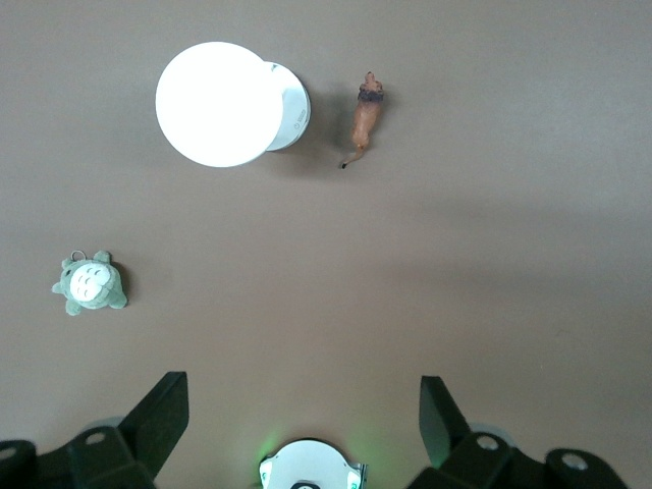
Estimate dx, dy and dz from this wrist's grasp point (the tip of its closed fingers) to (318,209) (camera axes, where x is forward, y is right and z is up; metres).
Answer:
(0.451, -0.006, 0.124)

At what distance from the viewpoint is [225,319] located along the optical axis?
2.214 feet

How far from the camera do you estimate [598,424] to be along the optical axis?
2.258ft

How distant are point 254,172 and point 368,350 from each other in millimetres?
351

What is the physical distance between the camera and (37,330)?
70.2 centimetres

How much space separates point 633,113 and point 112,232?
2.645 ft

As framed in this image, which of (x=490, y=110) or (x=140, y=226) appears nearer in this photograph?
(x=490, y=110)

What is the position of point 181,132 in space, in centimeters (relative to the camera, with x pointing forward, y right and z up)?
(36.2, -13.5, 10.7)

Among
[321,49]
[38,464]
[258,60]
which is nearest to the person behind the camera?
[38,464]

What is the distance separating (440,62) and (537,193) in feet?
0.786

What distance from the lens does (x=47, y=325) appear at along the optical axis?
69.8 centimetres

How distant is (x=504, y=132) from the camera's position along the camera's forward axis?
1.866 feet

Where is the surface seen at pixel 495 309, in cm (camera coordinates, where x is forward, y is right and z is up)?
(64.2, 27.2, -9.8)

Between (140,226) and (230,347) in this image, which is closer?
(140,226)

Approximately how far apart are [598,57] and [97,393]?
982 mm

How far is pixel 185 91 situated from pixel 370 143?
29.6cm

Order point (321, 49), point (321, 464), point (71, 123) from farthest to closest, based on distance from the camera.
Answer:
point (321, 464)
point (71, 123)
point (321, 49)

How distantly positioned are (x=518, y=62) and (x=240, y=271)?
0.514 metres

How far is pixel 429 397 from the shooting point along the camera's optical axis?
135mm

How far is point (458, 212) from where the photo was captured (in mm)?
604

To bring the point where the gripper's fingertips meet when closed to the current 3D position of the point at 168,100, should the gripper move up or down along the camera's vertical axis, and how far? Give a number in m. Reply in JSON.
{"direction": "up", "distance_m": 0.198}

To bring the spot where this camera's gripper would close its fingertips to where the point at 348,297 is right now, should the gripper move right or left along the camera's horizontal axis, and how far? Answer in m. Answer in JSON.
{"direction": "right", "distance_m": 0.043}

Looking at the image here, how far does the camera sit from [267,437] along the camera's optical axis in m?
0.737

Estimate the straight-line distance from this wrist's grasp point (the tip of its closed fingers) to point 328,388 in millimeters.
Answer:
568

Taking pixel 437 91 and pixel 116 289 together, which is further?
pixel 116 289

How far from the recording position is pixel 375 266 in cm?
63.4

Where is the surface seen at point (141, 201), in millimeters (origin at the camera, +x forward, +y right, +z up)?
(627, -300, 76)
